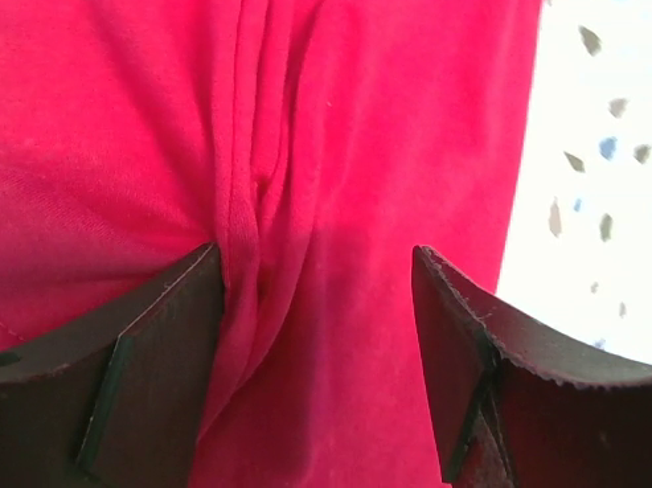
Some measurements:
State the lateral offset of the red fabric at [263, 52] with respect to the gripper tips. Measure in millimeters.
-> Left by 17 millimetres.
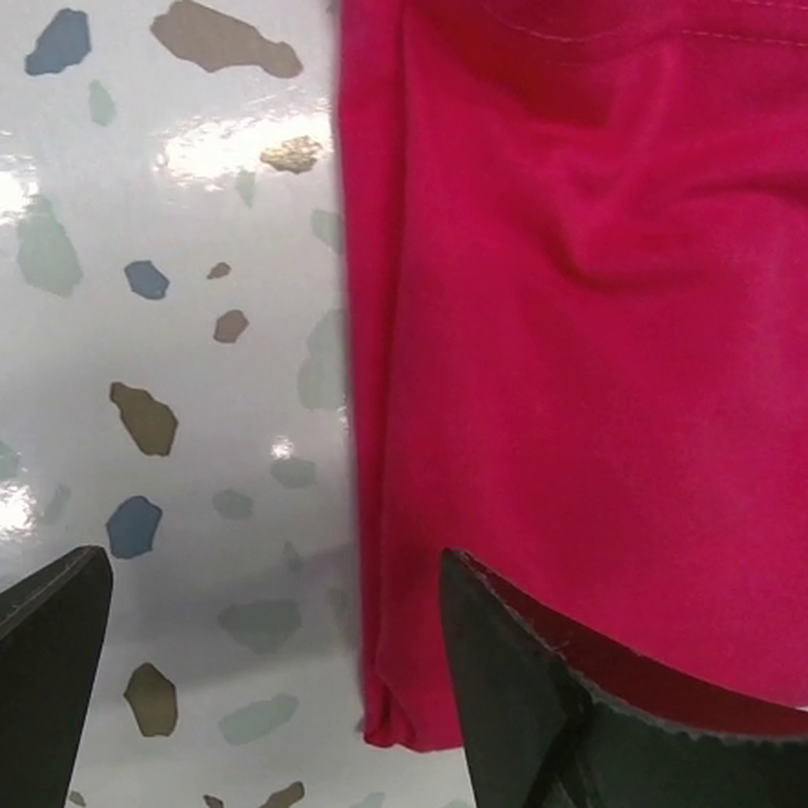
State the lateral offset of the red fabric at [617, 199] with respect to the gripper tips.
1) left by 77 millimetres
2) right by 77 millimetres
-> 2) right by 77 millimetres
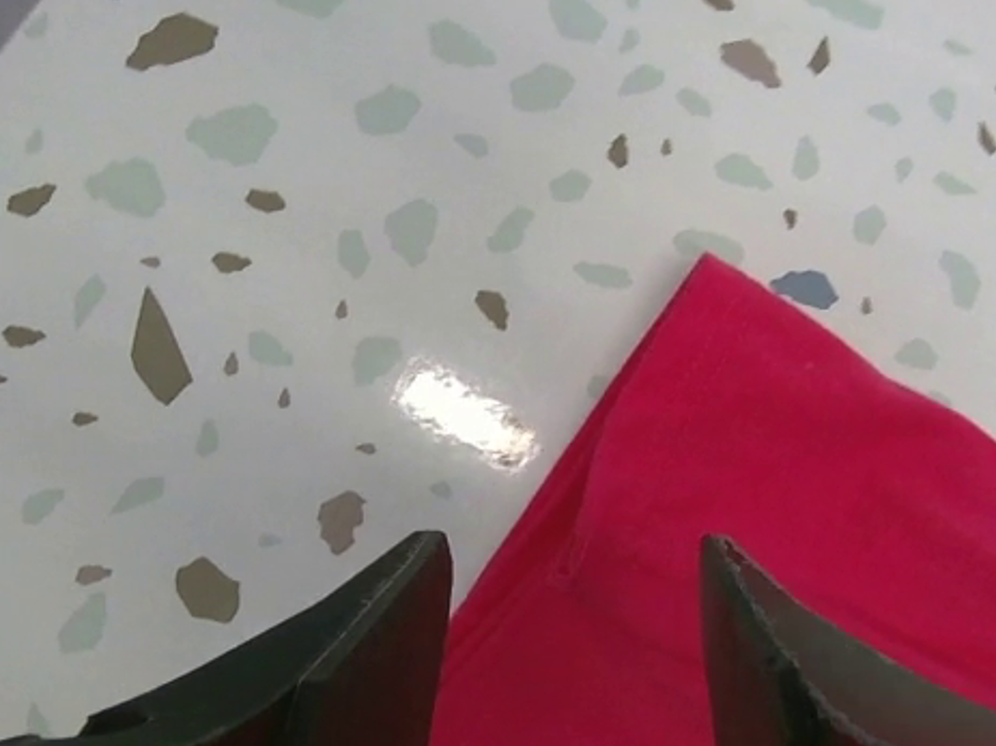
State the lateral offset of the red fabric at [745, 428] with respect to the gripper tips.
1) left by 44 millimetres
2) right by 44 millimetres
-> 2) right by 44 millimetres
